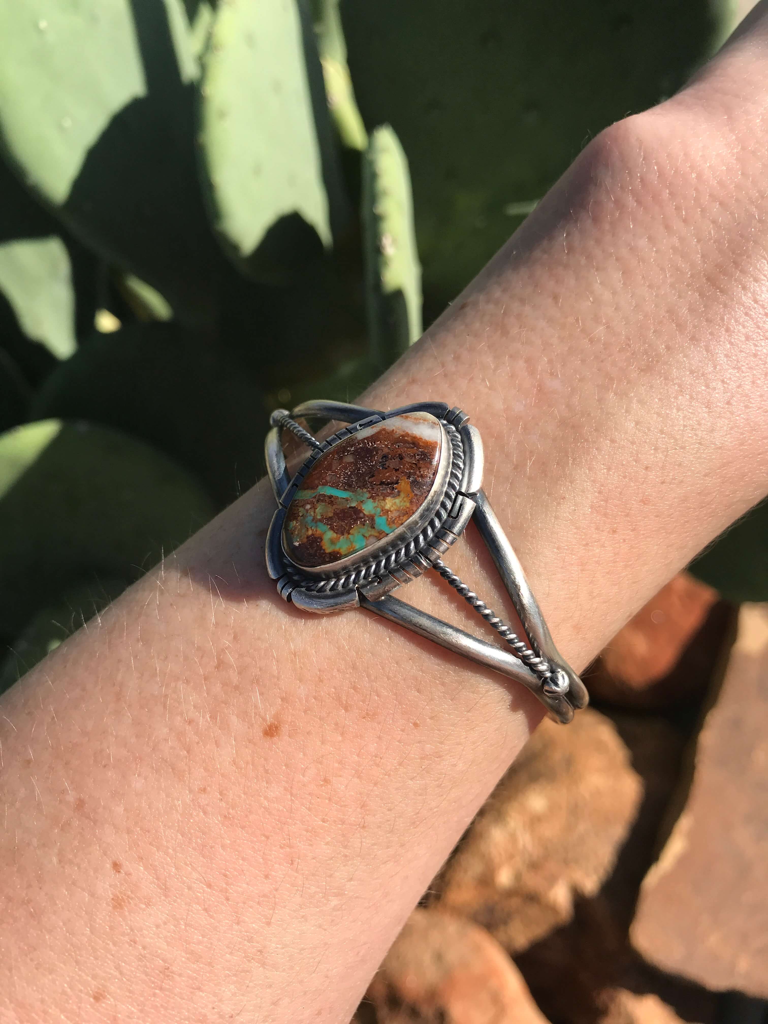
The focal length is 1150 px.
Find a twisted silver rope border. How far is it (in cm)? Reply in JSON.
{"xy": [403, 549], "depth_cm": 14.6}
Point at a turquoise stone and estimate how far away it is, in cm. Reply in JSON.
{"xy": [363, 489], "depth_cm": 14.9}
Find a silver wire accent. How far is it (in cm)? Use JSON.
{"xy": [496, 623], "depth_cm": 14.7}
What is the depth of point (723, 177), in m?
0.160
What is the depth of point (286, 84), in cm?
22.0
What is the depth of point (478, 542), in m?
0.152
